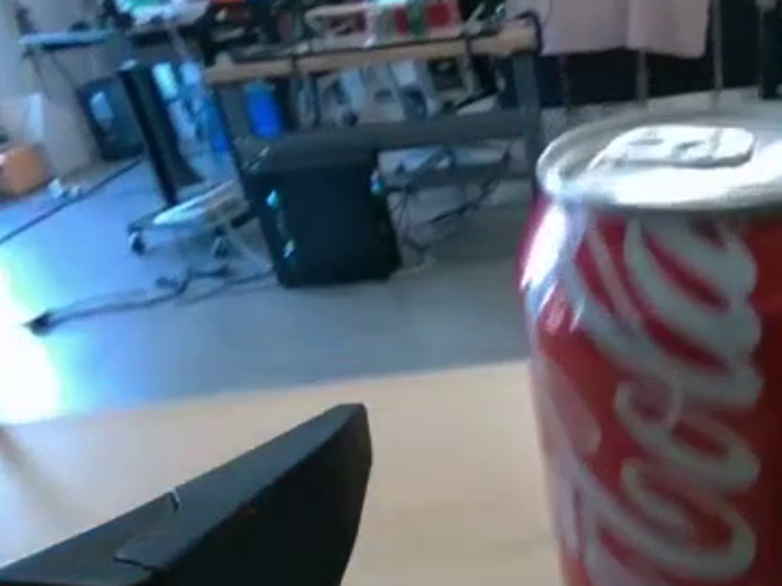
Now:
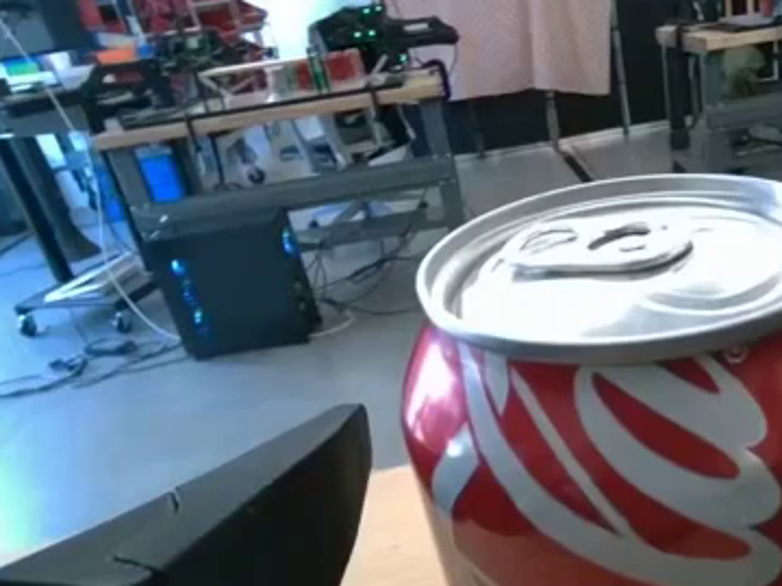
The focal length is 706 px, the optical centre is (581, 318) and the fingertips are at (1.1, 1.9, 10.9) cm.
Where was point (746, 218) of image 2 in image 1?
out of view
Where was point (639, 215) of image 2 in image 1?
[714, 131]
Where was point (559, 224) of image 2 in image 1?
[652, 133]
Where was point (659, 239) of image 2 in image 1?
[725, 147]
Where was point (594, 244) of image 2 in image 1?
[675, 148]
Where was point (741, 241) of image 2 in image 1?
out of view
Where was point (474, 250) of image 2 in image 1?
[586, 146]
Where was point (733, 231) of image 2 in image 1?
out of view
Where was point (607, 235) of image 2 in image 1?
[686, 143]
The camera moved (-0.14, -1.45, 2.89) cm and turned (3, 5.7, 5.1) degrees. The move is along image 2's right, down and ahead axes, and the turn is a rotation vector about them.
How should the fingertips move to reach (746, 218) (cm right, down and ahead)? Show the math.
Same point in image 1: out of view, so can't triangulate
Depth by eye ≈ 9.7 cm
Right of the camera = (x − centre x) × depth / focal length = (746 − 581) × 9.7 / 706 = 2.3 cm
Down from the camera = (y − centre y) × depth / focal length = (218 − 318) × 9.7 / 706 = -1.4 cm
From the fingertips = (right, down, depth) − fingertips = (2.3, -1.4, 9.7) − (1.1, 1.9, 10.9) = (1.2, -3.3, -1.2) cm
If I closed now, would that point be between the fingertips? no
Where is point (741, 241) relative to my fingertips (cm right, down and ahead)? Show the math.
Same point in image 1: out of view, so can't triangulate
Depth by eye ≈ 8.9 cm
Right of the camera = (x − centre x) × depth / focal length = (741 − 581) × 8.9 / 706 = 2.0 cm
Down from the camera = (y − centre y) × depth / focal length = (241 − 318) × 8.9 / 706 = -1.0 cm
From the fingertips = (right, down, depth) − fingertips = (2.0, -1.0, 8.9) − (1.1, 1.9, 10.9) = (0.9, -2.9, -2.0) cm
If I closed now, would that point be between the fingertips? no
